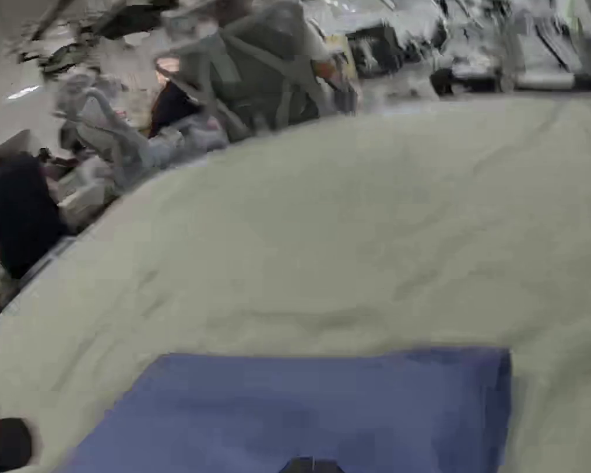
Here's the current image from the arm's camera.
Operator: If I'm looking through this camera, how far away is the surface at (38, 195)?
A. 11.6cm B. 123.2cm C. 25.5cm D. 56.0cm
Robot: B. 123.2cm
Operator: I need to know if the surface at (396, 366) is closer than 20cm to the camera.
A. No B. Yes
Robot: B. Yes
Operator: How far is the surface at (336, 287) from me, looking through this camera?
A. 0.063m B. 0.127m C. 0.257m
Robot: C. 0.257m
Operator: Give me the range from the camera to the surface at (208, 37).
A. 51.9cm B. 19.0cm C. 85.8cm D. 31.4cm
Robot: C. 85.8cm
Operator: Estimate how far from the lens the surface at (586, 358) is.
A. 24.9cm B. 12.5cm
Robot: B. 12.5cm
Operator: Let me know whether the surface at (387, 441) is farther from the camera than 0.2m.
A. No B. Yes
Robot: A. No
